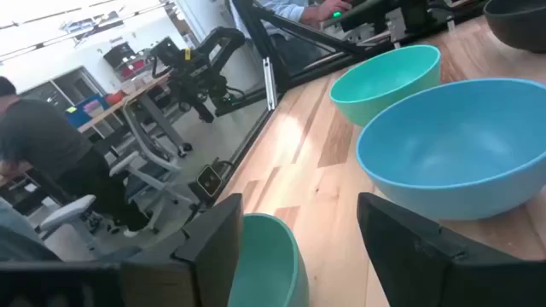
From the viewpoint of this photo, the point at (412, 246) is 2.8 in away.
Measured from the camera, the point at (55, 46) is 120.1 in away.
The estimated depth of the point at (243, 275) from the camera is 11.3 in.
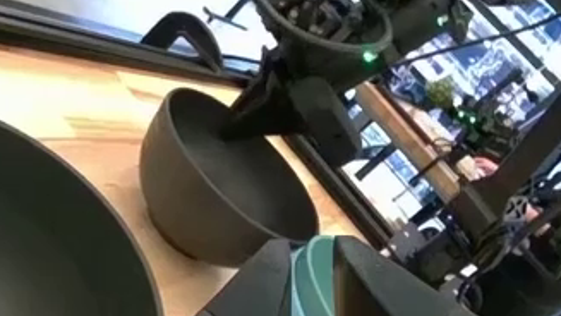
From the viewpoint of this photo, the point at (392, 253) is 28.4 in away.
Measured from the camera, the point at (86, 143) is 16.2 in away.
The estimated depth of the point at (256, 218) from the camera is 18.4 in.
